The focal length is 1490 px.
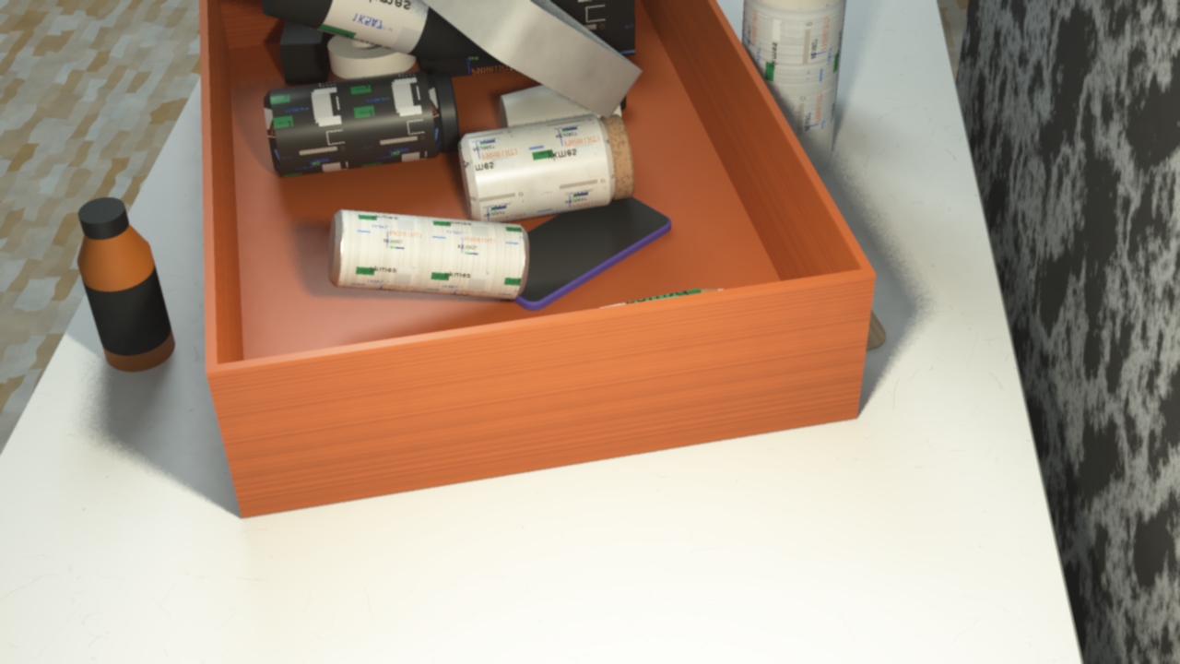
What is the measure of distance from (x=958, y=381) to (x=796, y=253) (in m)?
0.141

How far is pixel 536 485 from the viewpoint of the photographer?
0.945m

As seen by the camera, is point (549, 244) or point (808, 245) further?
point (549, 244)

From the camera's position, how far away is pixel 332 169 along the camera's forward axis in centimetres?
119.3

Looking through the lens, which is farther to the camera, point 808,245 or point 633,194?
point 633,194

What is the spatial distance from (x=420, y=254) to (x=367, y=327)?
0.080m

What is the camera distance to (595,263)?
1099 mm

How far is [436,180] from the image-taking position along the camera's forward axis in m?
1.201

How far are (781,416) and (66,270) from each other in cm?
175.4

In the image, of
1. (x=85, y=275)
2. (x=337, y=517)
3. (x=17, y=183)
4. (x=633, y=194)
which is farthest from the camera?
(x=17, y=183)

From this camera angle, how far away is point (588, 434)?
0.943 m

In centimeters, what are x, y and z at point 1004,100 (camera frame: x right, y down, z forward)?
(37.4, -20.9, 134.9)

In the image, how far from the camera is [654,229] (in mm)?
1130

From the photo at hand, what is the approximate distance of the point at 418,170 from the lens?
3.977ft

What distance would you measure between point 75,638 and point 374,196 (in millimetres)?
449

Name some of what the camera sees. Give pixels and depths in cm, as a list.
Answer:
- bottle (123, 289): 99.1 cm

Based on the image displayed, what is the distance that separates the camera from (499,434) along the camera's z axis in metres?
0.927

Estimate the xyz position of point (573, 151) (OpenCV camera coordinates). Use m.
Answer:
(-0.012, -0.133, 1.104)
